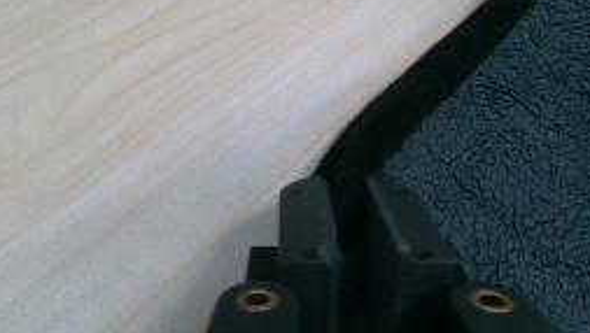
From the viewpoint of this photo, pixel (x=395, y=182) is 9 centimetres away.
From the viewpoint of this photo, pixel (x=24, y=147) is 12 centimetres away.
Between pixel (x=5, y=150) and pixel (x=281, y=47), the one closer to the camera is pixel (x=5, y=150).
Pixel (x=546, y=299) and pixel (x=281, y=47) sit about 9 centimetres from each other.
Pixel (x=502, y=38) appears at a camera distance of 14 centimetres.
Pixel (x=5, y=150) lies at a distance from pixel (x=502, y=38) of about 13 centimetres.
